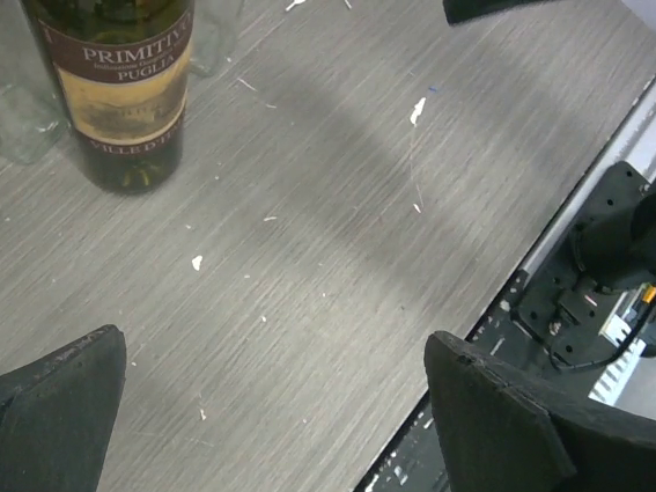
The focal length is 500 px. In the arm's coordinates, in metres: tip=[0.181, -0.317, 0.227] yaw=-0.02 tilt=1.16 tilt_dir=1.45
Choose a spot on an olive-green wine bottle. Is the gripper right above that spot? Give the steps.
Olive-green wine bottle: at (113, 43)
Spot straight below the gripper: (212, 389)
Error right in the image ~ -0.059 m
Error up in the image ~ 0.124 m
Image right, in the arm's axes = (cos(yaw), sin(yaw)) = (cos(-0.02), sin(-0.02)) = (1.000, -0.020)
Image up, in the arm's axes = (-sin(yaw), cos(yaw)) = (0.020, 1.000)
Move = error right * image right + error up * image up = -0.059 * (1.000, -0.020) + 0.124 * (0.020, 1.000) = (-0.057, 0.125) m
Goal = tip + move = (0.181, -0.317) + (-0.057, 0.125) = (0.124, -0.192) m
Length of the move = sqrt((-0.057)**2 + 0.125**2) = 0.137 m
Lined up (within 0.02 m)? 0.137 >= 0.02, so no
